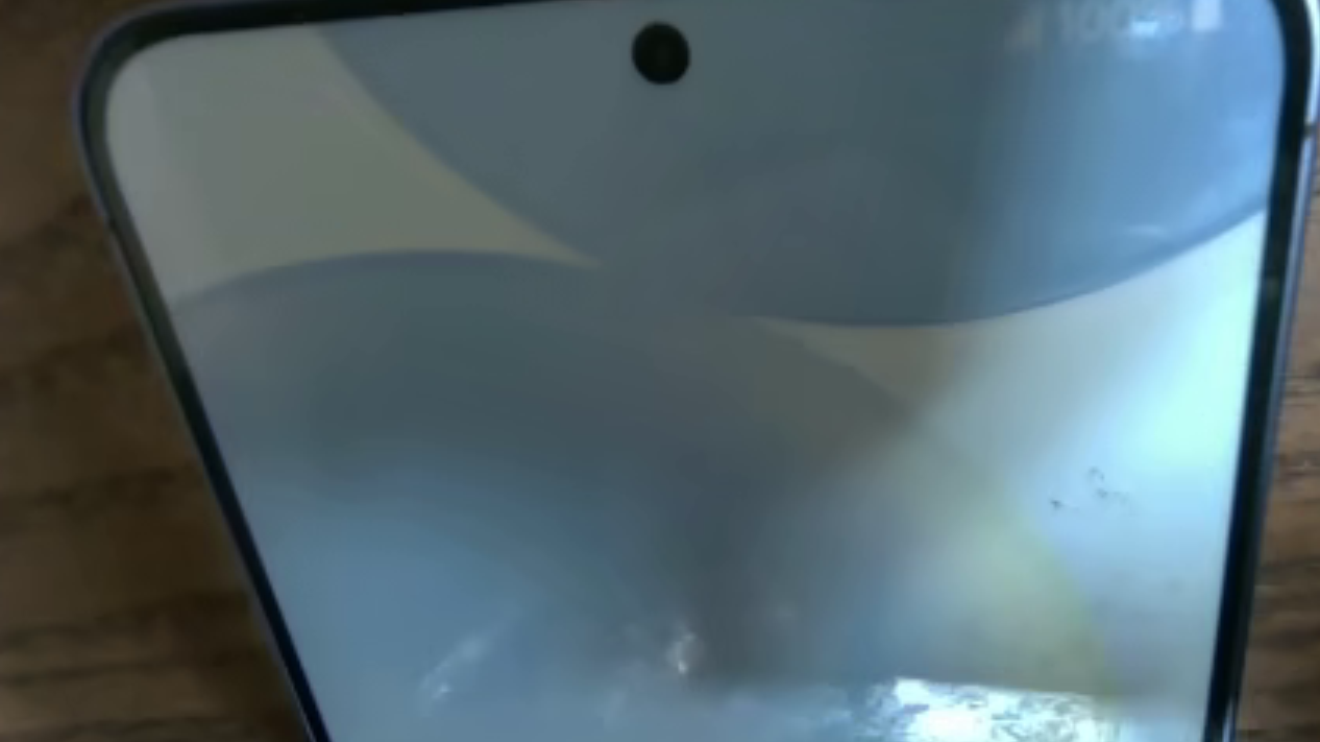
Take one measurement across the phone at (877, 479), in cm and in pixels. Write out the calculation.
Real size ≈ 7.6 cm
Endpoints: (214, 485), (1265, 476)
Size in pixels = √((1265 - 214)² + (485 - 476)²) = 1051 px
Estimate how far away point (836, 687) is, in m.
0.08
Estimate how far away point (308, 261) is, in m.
0.07
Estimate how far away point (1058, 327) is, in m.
0.07
